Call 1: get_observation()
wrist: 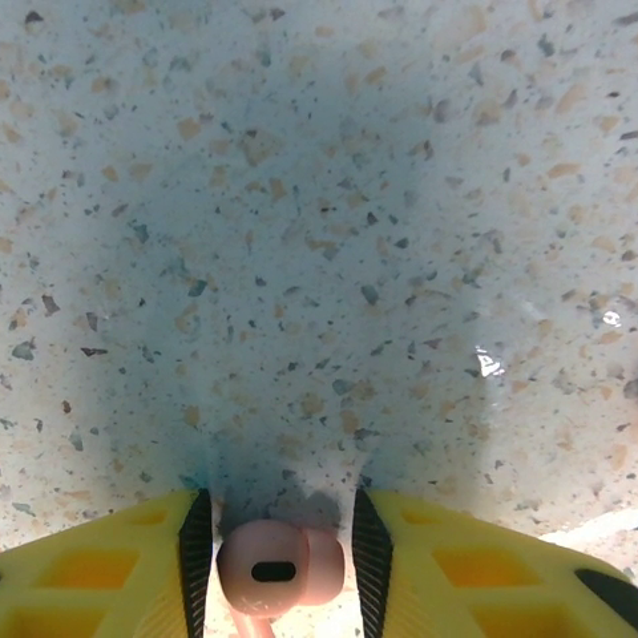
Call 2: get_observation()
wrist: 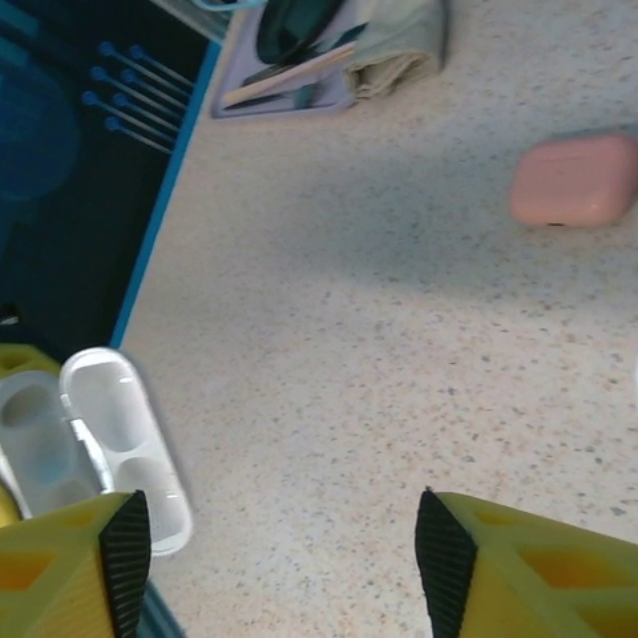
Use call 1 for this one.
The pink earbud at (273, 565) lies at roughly 8 centimeters from the camera.
